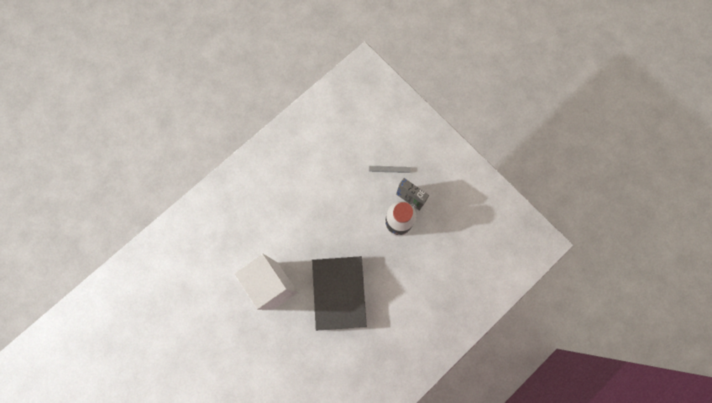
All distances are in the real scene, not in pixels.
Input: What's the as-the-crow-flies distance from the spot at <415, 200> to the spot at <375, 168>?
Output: 10 cm.
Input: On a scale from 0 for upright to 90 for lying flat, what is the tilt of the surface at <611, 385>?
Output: 0°.
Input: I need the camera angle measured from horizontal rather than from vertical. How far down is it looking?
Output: 78°.
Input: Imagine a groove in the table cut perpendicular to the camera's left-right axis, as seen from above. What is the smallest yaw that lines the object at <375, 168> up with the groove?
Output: 86°.
